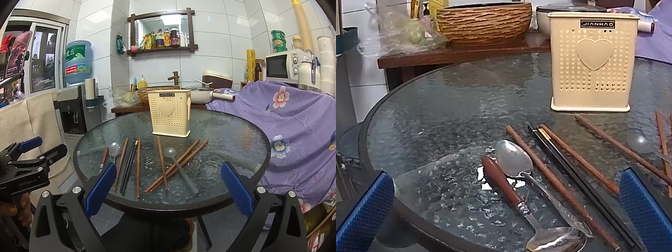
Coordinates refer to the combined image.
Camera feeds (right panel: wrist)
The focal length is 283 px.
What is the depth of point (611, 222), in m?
0.221
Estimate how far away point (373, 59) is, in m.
1.000
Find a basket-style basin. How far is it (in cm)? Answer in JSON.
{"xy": [484, 22], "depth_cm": 96.9}
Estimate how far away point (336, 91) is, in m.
0.901
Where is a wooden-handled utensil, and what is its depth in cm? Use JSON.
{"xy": [503, 185], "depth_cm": 27.5}
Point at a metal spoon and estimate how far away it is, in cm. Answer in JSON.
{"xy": [554, 242], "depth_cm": 18.9}
